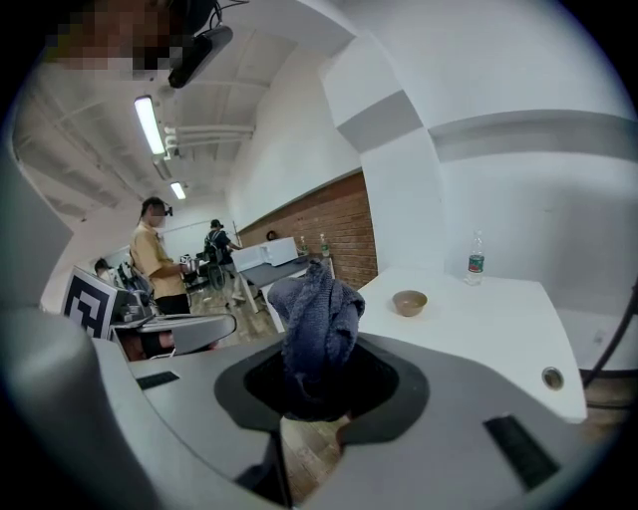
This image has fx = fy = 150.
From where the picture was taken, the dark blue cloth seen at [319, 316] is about 76 mm away.
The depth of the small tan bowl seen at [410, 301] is 466 mm.
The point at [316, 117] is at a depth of 960 mm.
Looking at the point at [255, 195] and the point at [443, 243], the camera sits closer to the point at [443, 243].
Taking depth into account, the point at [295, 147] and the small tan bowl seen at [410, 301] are 1531 mm apart.
